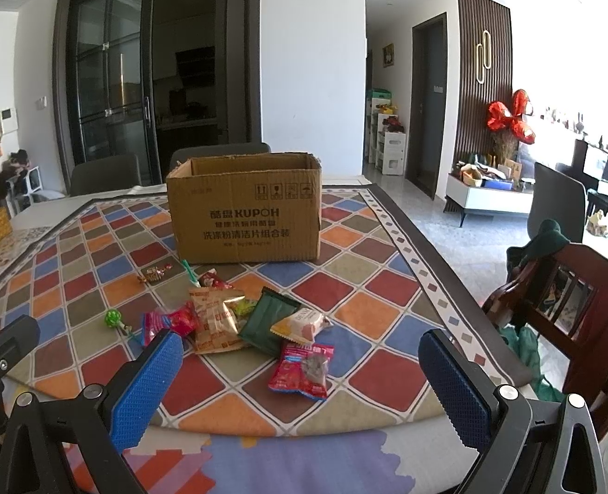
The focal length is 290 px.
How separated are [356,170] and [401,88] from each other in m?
2.610

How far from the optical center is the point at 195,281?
41.5 cm

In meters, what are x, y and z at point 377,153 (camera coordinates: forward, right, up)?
(3.829, 1.050, 1.326)

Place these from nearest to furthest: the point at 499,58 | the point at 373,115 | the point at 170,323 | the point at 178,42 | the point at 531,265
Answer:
the point at 170,323 → the point at 531,265 → the point at 499,58 → the point at 178,42 → the point at 373,115

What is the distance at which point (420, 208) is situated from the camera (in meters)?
2.698

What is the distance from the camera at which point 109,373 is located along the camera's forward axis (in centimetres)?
25.1

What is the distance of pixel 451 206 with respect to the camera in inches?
99.16

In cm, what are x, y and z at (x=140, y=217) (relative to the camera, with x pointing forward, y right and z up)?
(64.9, -41.8, 7.6)

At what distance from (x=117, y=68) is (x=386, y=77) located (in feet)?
12.409

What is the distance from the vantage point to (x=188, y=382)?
258 mm

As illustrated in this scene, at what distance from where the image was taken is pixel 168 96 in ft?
10.225

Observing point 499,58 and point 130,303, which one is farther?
point 499,58

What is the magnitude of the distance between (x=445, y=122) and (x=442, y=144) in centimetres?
24.5

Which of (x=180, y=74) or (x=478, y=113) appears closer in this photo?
(x=478, y=113)

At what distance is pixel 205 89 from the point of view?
123.63 inches

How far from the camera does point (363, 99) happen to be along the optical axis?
1.484 metres

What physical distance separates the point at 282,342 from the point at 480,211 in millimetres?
2529

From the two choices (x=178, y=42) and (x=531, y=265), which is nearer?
(x=531, y=265)

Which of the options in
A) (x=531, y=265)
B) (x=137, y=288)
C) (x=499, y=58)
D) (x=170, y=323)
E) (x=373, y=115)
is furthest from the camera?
(x=373, y=115)

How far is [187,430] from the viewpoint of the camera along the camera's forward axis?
0.207 m

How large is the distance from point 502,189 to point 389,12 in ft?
9.031

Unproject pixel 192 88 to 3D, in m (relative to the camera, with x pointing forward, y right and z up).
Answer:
(3.114, -1.446, 2.062)

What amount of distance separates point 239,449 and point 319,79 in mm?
1662
